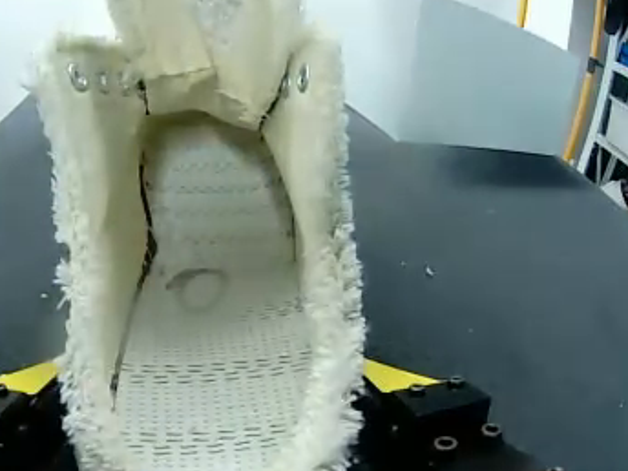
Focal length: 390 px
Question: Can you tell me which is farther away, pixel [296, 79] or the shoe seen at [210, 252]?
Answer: The shoe seen at [210, 252].

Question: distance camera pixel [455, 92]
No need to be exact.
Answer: 13 inches.

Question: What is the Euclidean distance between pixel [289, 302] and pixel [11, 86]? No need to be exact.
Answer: 63 inches.

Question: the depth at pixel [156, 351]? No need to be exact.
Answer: 4 inches.

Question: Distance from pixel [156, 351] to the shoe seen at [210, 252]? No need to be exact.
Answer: 2 inches.

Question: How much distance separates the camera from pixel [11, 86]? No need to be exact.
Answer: 42 inches.

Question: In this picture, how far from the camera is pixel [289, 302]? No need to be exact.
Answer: 6 inches.

